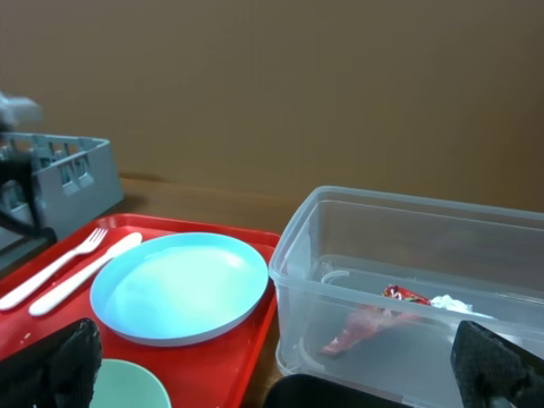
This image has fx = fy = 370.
Let me check the distance from the surface at <360, 23> to the surface at <147, 120>.
Answer: 396 mm.
Given the surface at <483, 288> and the surface at <474, 104>, return the one farther from the camera.
Answer: The surface at <474, 104>.
So how far away from us is the surface at <91, 196> in this picture?
Answer: 552 mm.
Find the distance between the surface at <147, 44> and the camera.
Answer: 605 mm.
